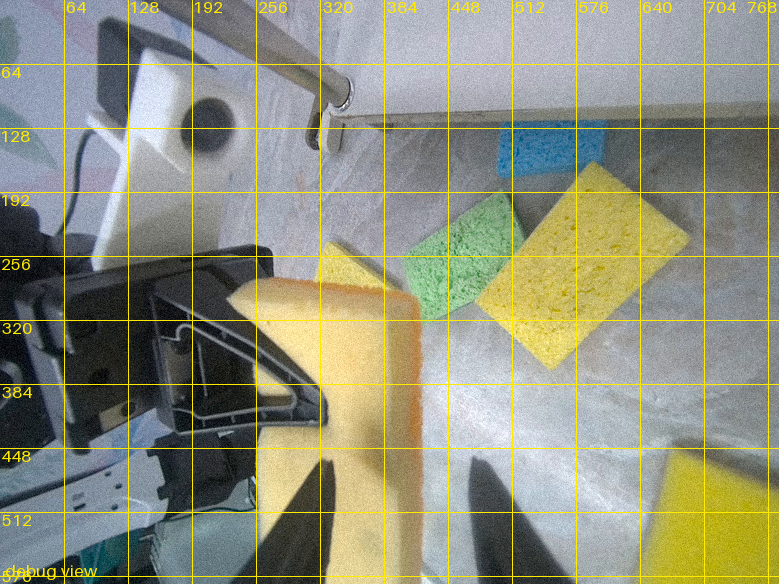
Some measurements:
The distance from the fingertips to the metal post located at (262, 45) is 29.1cm.
